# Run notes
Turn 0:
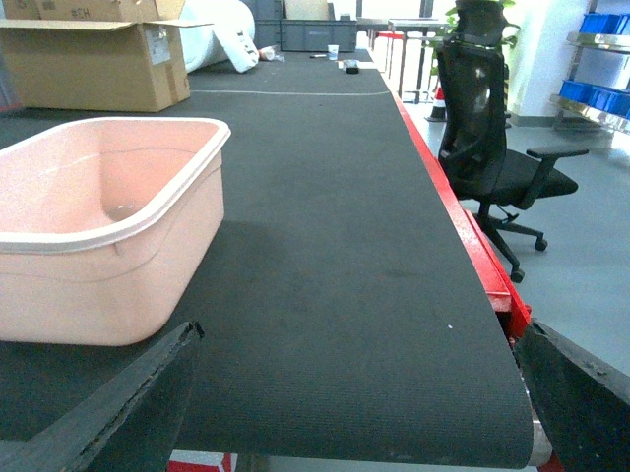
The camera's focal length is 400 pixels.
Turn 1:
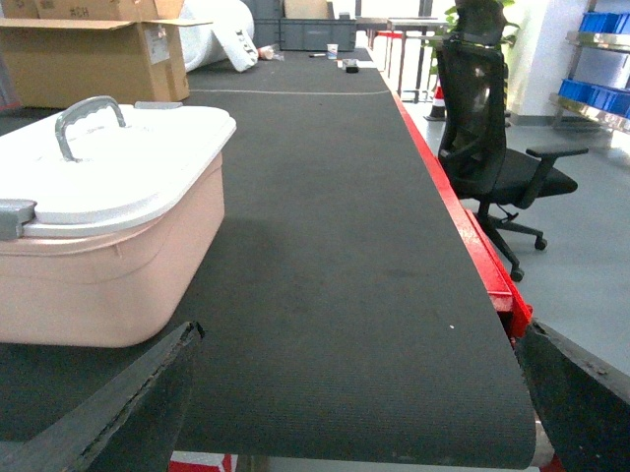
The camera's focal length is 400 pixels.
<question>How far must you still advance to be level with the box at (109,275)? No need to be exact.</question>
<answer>7 inches</answer>
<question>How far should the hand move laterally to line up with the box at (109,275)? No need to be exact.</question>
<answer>7 inches to the left</answer>
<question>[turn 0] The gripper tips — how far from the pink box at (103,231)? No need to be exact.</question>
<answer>10 inches</answer>
